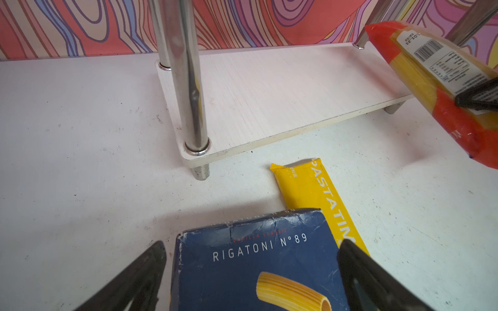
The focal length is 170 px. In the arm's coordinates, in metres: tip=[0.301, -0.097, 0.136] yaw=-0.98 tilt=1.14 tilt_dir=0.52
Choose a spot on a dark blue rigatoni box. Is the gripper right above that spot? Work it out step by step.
Dark blue rigatoni box: pixel (261, 262)
Going straight down, the gripper lands at: (237, 268)
Gap right in the picture ≈ 0.021 m
Gap up in the picture ≈ 0.004 m
Picture right, in the arm's axes = (cos(yaw), sin(yaw)) = (cos(-0.98), sin(-0.98)) = (0.557, -0.830)
Picture up, in the arm's axes = (-sin(yaw), cos(yaw)) = (0.830, 0.557)
Move = gap right × picture right + gap up × picture up = 0.021 × (0.557, -0.830) + 0.004 × (0.830, 0.557) = (0.015, -0.015) m
Target = tip + move = (0.301, -0.097) + (0.015, -0.015) = (0.316, -0.112) m
Distance to move = √(0.015² + (-0.015)²) = 0.021 m
Lined up (within 0.02 m)? 0.021 ≥ 0.02, so no
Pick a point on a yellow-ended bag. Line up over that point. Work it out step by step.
Yellow-ended bag: pixel (308, 190)
Going straight down, the gripper lands at: (237, 268)
Gap right in the picture ≈ 0.096 m
Gap up in the picture ≈ 0.089 m
Picture right, in the arm's axes = (cos(yaw), sin(yaw)) = (cos(-0.98), sin(-0.98)) = (0.557, -0.830)
Picture up, in the arm's axes = (-sin(yaw), cos(yaw)) = (0.830, 0.557)
Move = gap right × picture right + gap up × picture up = 0.096 × (0.557, -0.830) + 0.089 × (0.830, 0.557) = (0.127, -0.030) m
Target = tip + move = (0.301, -0.097) + (0.127, -0.030) = (0.428, -0.127) m
Distance to move = √(0.127² + (-0.030)²) = 0.130 m
Lined up already (within 0.02 m)? 0.130 ≥ 0.02, so no
